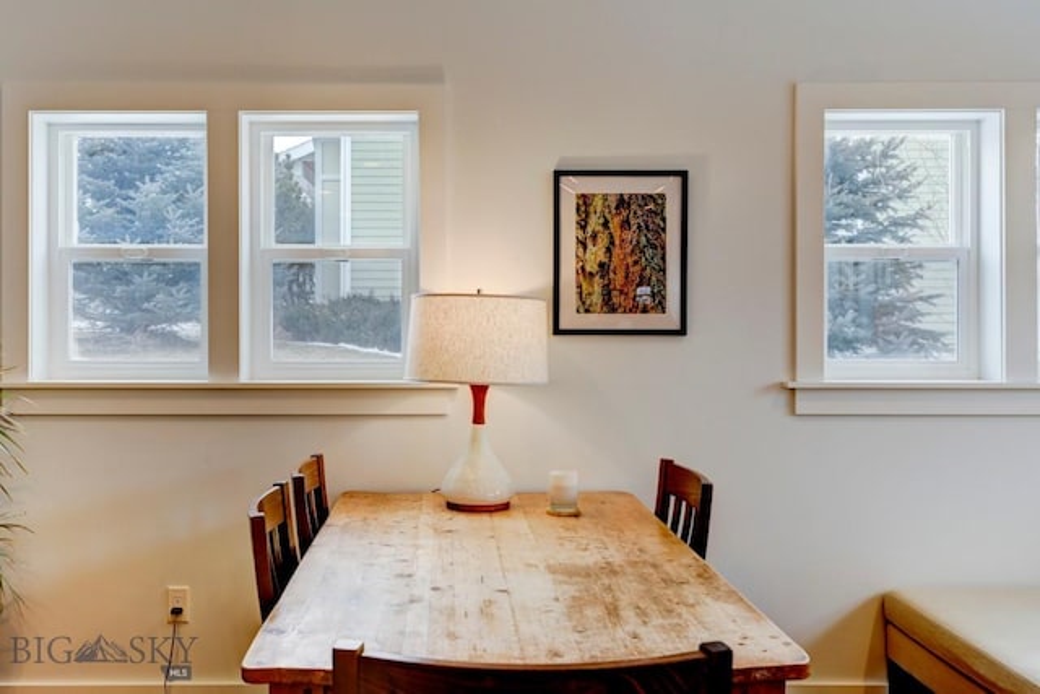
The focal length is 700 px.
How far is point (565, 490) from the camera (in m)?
1.913
